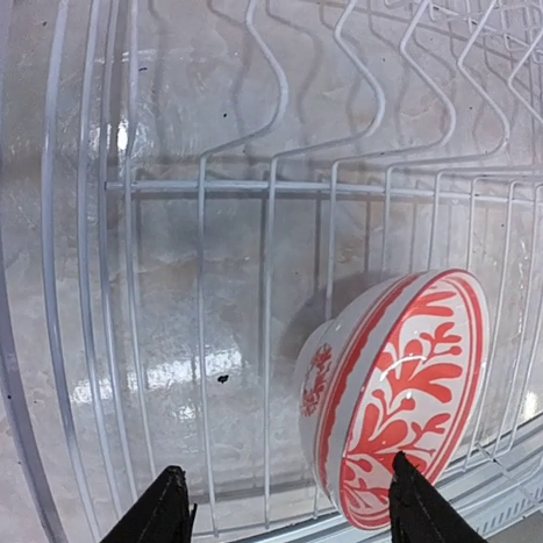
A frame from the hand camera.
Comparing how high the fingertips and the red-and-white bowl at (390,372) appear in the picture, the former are lower.
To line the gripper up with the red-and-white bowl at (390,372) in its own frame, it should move 5.0 centimetres to the right and 3.5 centimetres down.
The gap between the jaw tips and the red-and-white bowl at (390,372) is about 10.6 centimetres.
